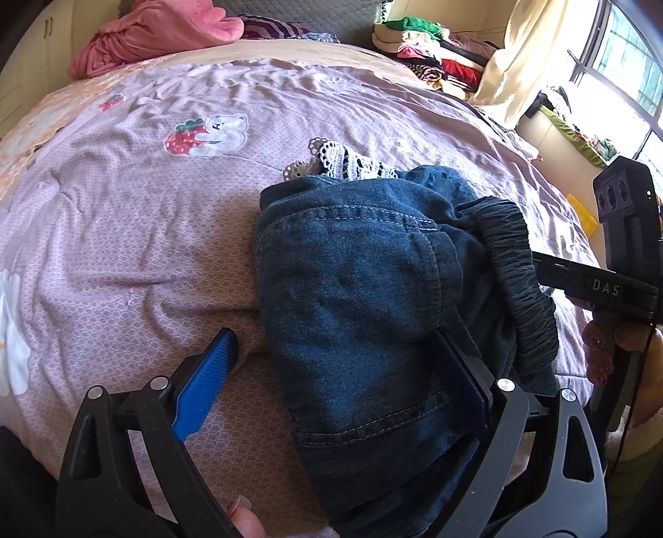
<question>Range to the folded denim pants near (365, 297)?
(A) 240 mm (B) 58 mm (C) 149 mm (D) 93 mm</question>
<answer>D</answer>
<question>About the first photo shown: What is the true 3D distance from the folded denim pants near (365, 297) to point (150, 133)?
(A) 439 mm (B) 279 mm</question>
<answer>B</answer>
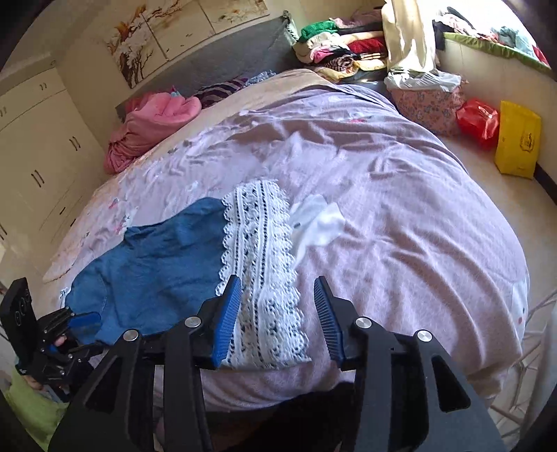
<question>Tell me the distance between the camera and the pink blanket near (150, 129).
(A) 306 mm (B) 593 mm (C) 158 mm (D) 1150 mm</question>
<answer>D</answer>
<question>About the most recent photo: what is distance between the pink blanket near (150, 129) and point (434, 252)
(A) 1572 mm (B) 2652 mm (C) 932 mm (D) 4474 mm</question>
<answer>A</answer>
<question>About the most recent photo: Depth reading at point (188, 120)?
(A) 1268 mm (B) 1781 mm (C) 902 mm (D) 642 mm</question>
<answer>A</answer>
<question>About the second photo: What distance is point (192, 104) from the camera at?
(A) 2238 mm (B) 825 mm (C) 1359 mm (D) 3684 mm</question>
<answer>C</answer>
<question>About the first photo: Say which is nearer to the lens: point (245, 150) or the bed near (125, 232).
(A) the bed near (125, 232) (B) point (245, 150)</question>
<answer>A</answer>
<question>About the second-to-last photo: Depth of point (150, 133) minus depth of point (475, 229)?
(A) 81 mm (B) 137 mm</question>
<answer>A</answer>
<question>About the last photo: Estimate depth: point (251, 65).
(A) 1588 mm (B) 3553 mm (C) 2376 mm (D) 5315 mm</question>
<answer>A</answer>
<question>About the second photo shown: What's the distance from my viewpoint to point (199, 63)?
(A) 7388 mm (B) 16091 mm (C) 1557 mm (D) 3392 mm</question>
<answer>C</answer>
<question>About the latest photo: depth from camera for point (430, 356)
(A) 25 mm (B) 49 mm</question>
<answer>B</answer>
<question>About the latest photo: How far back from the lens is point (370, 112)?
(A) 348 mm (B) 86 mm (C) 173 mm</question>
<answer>A</answer>
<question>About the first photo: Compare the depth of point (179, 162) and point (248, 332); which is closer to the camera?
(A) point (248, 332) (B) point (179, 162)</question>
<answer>A</answer>
